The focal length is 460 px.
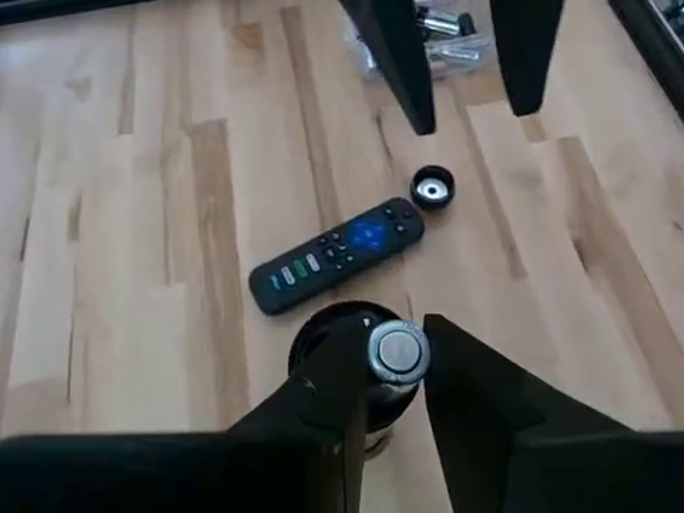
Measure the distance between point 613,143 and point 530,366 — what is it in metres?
0.217

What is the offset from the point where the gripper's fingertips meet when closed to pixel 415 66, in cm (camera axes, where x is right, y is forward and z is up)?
(0.6, 1.1, 6.8)

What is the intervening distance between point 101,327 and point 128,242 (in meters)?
0.072

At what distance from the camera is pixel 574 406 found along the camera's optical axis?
63 millimetres

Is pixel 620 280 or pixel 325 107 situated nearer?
pixel 620 280

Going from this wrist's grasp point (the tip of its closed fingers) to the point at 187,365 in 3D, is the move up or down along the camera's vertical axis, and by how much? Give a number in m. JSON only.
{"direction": "down", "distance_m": 0.061}

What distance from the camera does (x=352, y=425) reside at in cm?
6.2

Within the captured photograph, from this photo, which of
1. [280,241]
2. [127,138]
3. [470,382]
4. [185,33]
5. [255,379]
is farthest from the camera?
[185,33]

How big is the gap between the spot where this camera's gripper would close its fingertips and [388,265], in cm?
25.2

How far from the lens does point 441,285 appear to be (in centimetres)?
34.9

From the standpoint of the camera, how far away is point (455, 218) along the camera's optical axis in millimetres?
373

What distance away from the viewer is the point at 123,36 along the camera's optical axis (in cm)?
49.5

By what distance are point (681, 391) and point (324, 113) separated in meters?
0.357

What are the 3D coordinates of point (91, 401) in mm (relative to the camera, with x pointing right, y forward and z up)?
(-178, 330, -103)

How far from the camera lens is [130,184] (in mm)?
411

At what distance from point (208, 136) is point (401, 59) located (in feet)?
1.127

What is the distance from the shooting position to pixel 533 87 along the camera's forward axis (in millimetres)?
124

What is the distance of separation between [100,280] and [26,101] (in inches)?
9.07

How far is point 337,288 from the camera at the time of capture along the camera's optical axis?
354 millimetres

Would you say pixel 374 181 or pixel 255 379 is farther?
pixel 374 181

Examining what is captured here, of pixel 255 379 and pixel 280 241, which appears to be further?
pixel 280 241

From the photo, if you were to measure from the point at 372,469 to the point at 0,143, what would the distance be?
44.8 centimetres

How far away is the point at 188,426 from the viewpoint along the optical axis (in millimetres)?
318

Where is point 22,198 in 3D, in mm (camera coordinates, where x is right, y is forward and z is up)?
(-284, 412, 51)

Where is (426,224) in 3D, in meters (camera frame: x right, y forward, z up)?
(0.069, 0.372, 0.026)

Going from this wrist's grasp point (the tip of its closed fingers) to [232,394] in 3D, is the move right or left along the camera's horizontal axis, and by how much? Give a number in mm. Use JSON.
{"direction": "left", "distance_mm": 89}

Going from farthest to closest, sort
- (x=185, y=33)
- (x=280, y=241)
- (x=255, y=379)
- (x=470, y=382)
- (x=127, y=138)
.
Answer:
(x=185, y=33) → (x=127, y=138) → (x=280, y=241) → (x=255, y=379) → (x=470, y=382)
